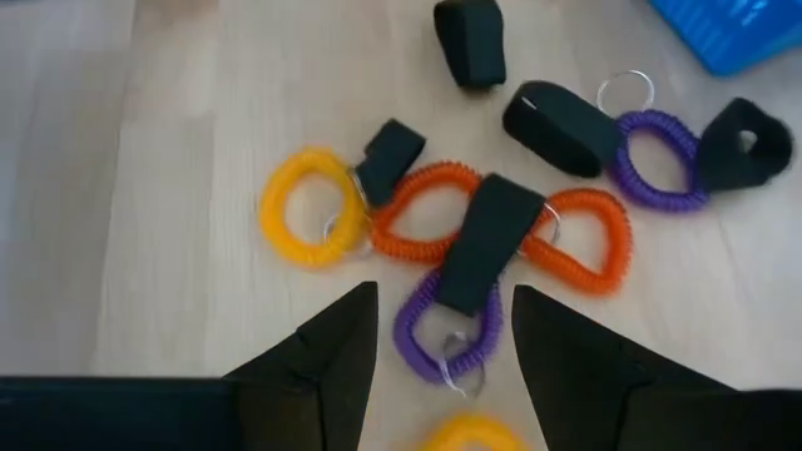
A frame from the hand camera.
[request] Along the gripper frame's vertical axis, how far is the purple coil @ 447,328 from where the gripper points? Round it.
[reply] The gripper should go 0.05 m down.
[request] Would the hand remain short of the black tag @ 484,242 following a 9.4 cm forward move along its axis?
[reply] No.
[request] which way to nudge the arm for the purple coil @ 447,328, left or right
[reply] My answer: right.
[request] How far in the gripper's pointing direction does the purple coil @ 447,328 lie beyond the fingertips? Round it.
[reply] Approximately 0.07 m.
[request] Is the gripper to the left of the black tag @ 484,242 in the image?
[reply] Yes.
